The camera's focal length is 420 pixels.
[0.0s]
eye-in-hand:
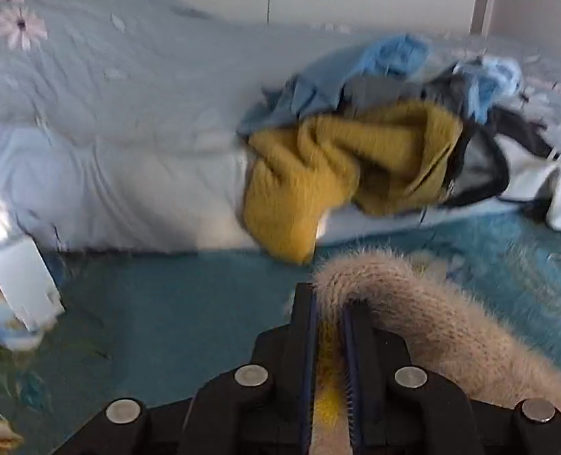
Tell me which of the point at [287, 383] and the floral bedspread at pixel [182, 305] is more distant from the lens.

the floral bedspread at pixel [182, 305]

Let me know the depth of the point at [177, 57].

39.3 inches

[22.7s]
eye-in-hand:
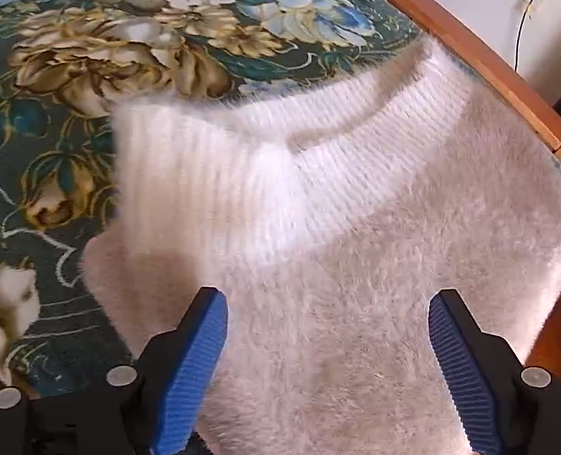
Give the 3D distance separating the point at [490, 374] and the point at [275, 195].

5.4 inches

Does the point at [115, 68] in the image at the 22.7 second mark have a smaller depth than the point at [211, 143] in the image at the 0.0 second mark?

yes

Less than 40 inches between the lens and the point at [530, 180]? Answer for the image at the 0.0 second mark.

yes

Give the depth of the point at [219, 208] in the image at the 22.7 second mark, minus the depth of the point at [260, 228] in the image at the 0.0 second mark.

-12.2 inches

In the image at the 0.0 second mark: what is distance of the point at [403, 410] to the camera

3.1 inches

